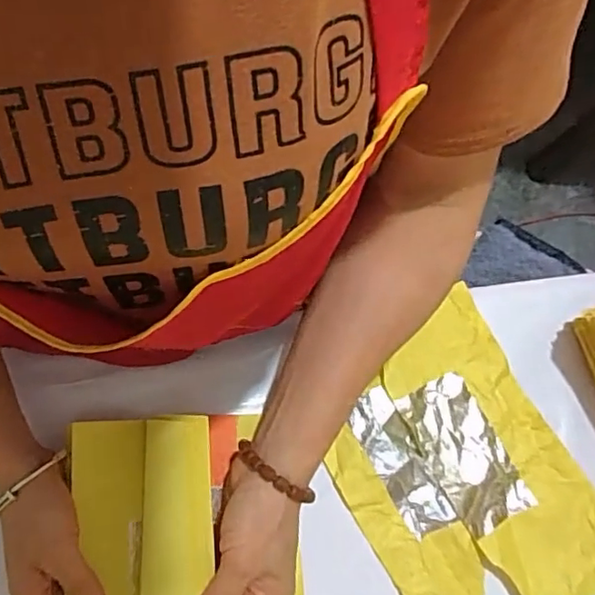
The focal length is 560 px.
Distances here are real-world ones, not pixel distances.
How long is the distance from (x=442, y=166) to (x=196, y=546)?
0.268 metres

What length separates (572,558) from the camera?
17.13 inches

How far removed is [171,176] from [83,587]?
0.278 metres

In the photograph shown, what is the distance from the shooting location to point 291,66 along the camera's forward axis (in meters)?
0.161

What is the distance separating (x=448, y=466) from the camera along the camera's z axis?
433 millimetres

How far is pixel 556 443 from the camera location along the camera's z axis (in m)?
0.452

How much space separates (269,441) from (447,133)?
202 mm

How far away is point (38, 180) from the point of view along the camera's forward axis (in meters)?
0.163

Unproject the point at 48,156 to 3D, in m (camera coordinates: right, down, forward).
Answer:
(-0.077, -0.044, 0.160)

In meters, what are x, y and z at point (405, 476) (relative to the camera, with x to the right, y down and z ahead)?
(0.072, 0.128, 0.426)

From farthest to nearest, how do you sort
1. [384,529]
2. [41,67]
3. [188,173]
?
[384,529] > [188,173] > [41,67]

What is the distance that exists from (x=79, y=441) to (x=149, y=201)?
0.242 metres

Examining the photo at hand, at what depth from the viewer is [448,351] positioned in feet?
1.512

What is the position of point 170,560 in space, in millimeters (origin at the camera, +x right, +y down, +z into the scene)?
(-82, 166, 346)

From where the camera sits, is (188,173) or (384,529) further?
(384,529)

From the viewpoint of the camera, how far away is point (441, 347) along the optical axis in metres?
0.460

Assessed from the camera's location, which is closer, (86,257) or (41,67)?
(41,67)

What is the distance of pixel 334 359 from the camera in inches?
13.55

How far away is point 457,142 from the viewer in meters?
0.284

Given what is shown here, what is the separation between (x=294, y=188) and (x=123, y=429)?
257 millimetres

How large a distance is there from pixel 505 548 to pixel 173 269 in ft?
1.121

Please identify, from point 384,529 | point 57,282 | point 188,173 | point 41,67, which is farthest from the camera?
point 384,529

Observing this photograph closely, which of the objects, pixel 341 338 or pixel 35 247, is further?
pixel 341 338
